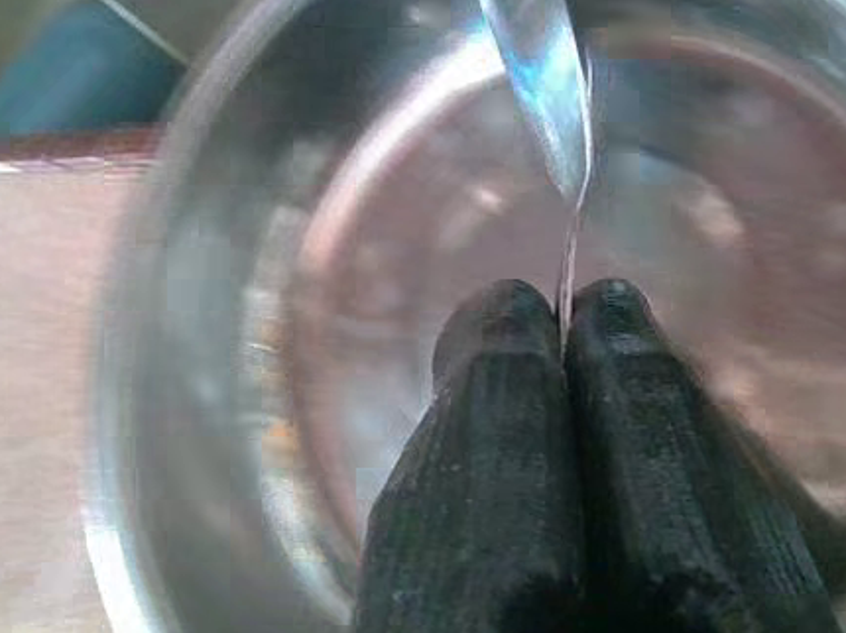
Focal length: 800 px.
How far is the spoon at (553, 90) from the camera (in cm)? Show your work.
True size ≈ 1.2 cm
Opposite edges: (516, 101), (590, 80)
Size in pixels = √((590 − 516)² + (101 − 80)²) = 77 px
Depth = focal length × true size / size in pixels = 800 × 1.2 / 77 = 12.5 cm
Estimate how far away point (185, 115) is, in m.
0.144
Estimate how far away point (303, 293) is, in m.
0.156
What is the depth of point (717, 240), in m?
0.137
